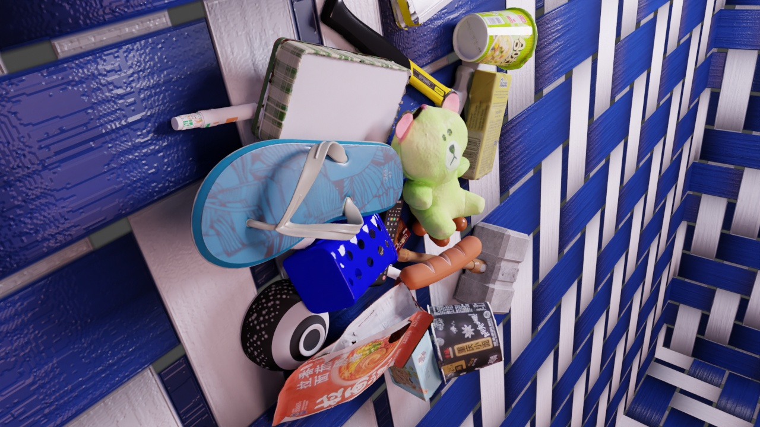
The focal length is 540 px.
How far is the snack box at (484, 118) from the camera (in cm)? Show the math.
Endpoints: (492, 72), (470, 180)
Physical size ≈ 18.7 cm
Size in pixels = √((492 − 470)² + (180 − 72)²) = 110 px
Depth = focal length × physical size ÷ size in pixels = 540 × 18.7 ÷ 110 = 91.8 cm
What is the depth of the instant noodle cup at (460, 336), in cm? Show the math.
Endpoints: (456, 304), (472, 371)
Physical size ≈ 12.1 cm
Size in pixels = √((472 − 456)² + (371 − 304)²) = 69 px
Depth = focal length × physical size ÷ size in pixels = 540 × 12.1 ÷ 69 = 94.7 cm
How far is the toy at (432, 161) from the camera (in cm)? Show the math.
Endpoints: (416, 110), (448, 243)
Physical size ≈ 19.4 cm
Size in pixels = √((448 − 416)² + (243 − 110)²) = 137 px
Depth = focal length × physical size ÷ size in pixels = 540 × 19.4 ÷ 137 = 76.5 cm
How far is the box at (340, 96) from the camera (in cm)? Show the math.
Endpoints: (261, 92), (405, 92)
Physical size ≈ 17.0 cm
Size in pixels = 405 − 261 = 144 px
Depth = focal length × physical size ÷ size in pixels = 540 × 17.0 ÷ 144 = 63.8 cm
